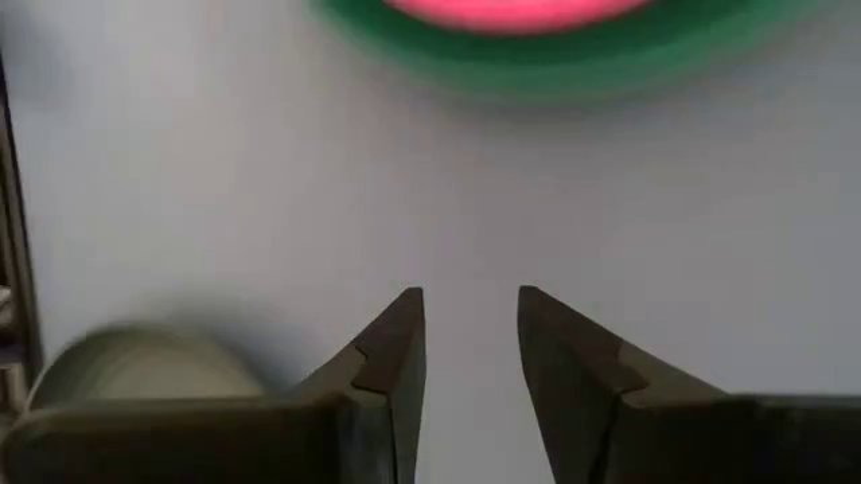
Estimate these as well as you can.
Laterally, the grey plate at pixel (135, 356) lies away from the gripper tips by 15.8 cm left.
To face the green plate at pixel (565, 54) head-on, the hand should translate 3.2 cm right and 6.3 cm up.
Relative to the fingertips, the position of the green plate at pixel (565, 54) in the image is higher.
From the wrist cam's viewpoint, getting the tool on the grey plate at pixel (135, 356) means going down.
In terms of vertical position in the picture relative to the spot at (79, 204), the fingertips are further down.
